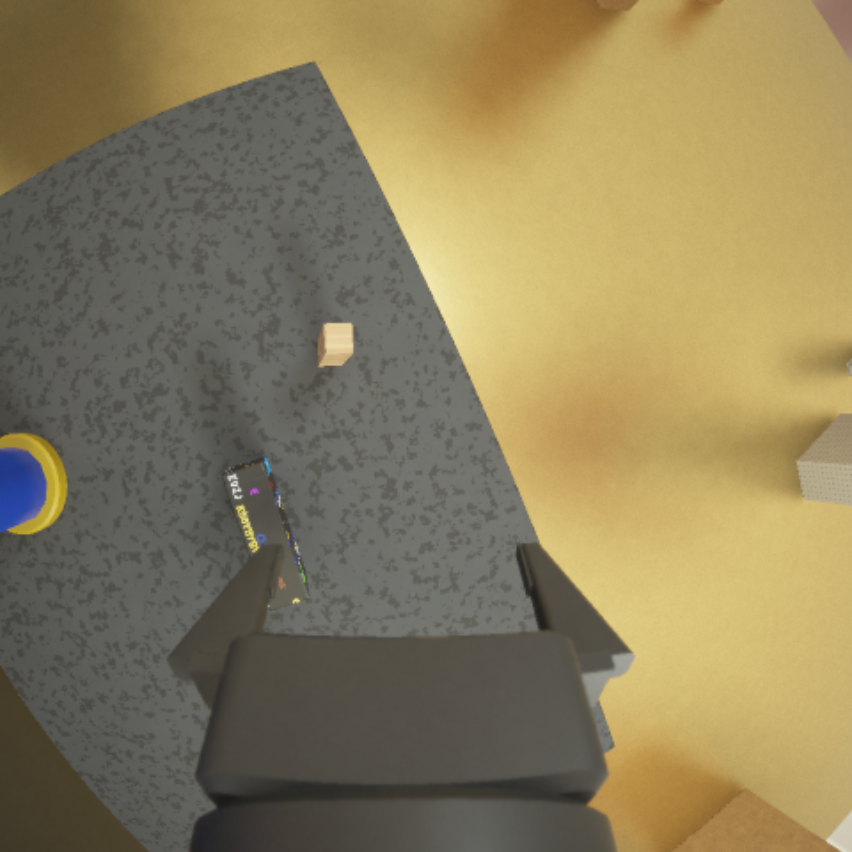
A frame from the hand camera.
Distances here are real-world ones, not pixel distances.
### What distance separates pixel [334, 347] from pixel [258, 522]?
~13.8 cm

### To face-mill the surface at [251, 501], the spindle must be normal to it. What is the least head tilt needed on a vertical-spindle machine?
~0 deg

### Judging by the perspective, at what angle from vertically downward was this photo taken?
~16 deg

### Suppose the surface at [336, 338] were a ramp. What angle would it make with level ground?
~0 deg

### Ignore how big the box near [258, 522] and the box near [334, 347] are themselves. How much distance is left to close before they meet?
~8.9 cm

